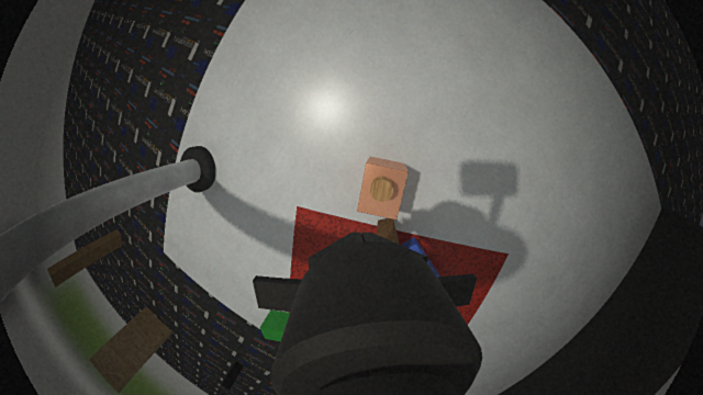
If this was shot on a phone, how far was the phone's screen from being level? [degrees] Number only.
19
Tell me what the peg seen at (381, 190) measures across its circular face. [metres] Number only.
0.025
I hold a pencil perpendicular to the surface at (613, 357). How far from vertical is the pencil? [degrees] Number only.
90
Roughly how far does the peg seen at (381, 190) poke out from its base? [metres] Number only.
0.021
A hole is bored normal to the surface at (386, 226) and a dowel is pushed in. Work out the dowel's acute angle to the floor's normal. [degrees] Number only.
90
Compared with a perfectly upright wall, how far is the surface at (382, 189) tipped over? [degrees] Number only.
90
